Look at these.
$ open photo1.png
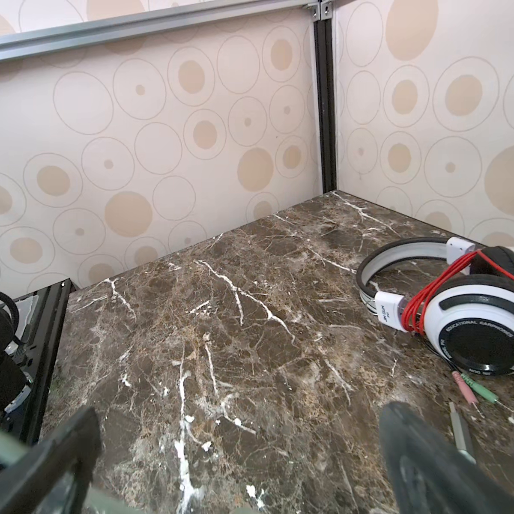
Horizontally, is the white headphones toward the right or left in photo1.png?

right

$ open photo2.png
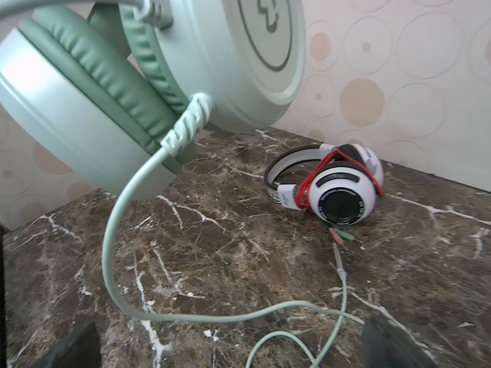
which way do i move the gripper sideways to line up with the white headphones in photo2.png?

right

